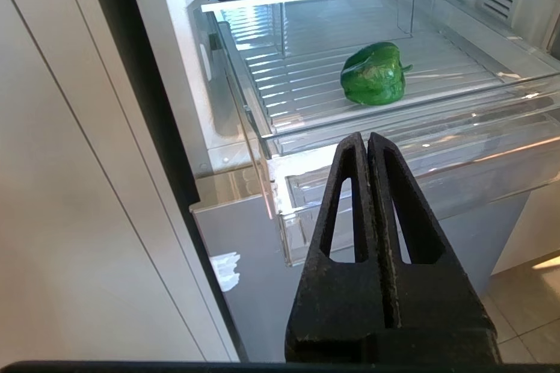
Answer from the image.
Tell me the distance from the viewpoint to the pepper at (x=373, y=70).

19.9 in

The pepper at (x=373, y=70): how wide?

3.3 in

